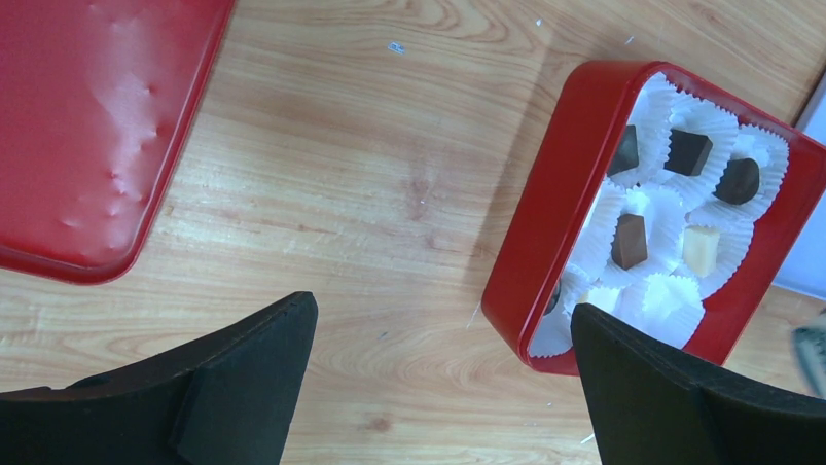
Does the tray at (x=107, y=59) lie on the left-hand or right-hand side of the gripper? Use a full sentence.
To grasp the tray at (x=107, y=59), the jaws have to slide left.
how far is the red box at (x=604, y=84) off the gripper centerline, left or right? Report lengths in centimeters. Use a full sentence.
The lateral shift required before the jaws line up with the red box at (x=604, y=84) is 8.3 centimeters right.
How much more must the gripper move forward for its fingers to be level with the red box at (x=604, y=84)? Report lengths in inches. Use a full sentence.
The red box at (x=604, y=84) lies ahead of the gripper tips, along the gripper axis, by 5.4 inches.
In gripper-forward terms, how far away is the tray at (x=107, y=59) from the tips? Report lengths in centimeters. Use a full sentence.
The forward distance from the fingertips along the approach axis to the tray at (x=107, y=59) is 10.1 centimeters.
